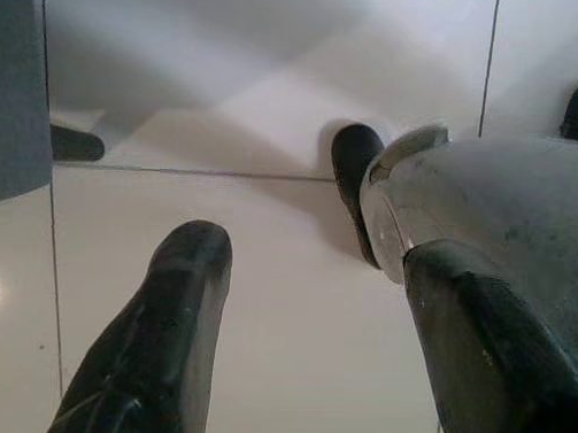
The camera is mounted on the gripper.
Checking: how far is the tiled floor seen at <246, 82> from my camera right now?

The tiled floor seen at <246, 82> sits about 56.4 centimetres away.

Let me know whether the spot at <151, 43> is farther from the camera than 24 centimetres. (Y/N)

Y.

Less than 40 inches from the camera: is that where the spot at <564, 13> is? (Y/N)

Y.

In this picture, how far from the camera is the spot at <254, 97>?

I'd estimate 56.9 centimetres.

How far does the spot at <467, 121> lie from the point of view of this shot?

Looks like 57.3 centimetres.

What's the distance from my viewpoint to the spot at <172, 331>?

Looks like 6.5 centimetres.

